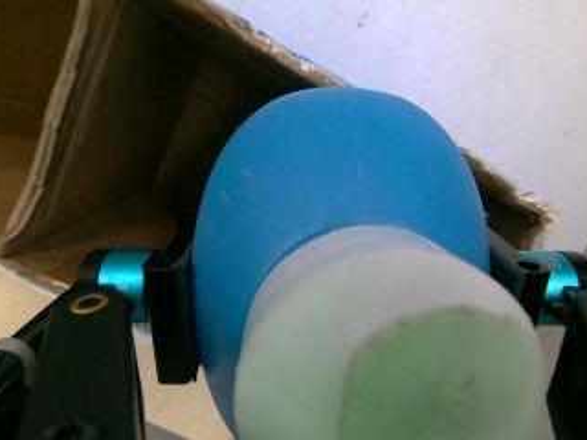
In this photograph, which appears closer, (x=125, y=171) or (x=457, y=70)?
(x=125, y=171)

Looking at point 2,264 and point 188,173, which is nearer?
point 2,264

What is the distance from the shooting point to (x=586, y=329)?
0.069 metres

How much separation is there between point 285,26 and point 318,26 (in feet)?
0.072

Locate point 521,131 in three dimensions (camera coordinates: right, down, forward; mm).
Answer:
(158, -61, 274)

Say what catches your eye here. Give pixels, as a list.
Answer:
- bottle (343, 184)
- white cap (389, 349)

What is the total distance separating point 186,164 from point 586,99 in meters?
0.276

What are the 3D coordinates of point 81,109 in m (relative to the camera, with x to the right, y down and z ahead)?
(-0.069, -0.036, 0.128)

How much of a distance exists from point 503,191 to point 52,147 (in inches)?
5.35

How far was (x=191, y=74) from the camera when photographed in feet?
0.802

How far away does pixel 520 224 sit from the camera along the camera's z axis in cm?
11.7

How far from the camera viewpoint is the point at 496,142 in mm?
276

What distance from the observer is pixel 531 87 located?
26.8cm

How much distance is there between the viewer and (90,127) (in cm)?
14.2

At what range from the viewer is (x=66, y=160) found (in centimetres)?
13.3

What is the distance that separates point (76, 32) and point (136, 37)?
0.040m

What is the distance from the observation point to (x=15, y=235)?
123 mm

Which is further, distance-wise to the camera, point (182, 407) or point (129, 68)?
point (182, 407)
